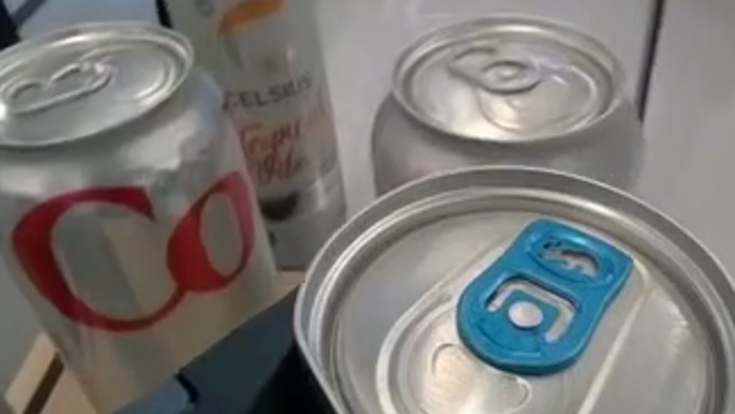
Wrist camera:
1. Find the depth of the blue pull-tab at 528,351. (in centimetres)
8.1 cm
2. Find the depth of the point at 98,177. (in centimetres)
16.4 cm
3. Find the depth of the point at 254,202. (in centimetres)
20.4 cm
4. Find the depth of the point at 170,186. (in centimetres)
17.1 cm
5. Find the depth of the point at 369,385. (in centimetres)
7.9 cm
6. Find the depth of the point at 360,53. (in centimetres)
53.3 cm
